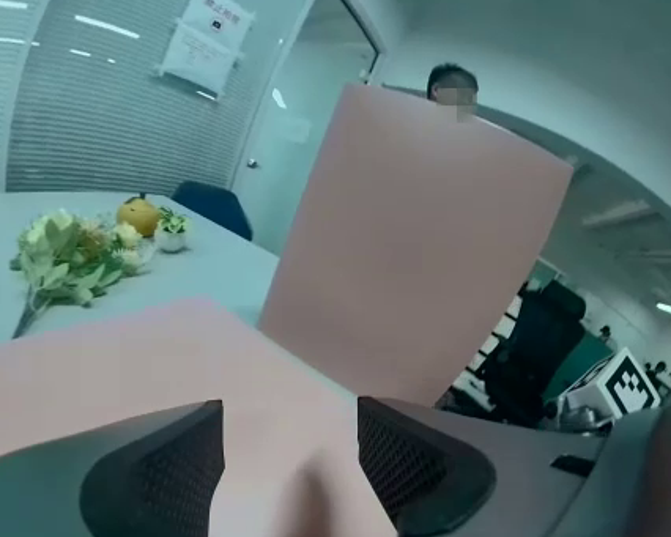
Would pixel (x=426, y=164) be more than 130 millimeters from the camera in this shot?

Yes.

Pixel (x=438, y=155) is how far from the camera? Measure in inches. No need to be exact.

8 inches.

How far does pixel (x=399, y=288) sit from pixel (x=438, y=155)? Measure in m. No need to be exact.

0.13 meters.

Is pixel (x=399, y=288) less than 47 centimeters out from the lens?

Yes.

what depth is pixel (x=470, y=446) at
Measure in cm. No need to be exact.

5 centimeters.

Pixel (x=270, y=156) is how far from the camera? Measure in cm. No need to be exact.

213 centimeters.

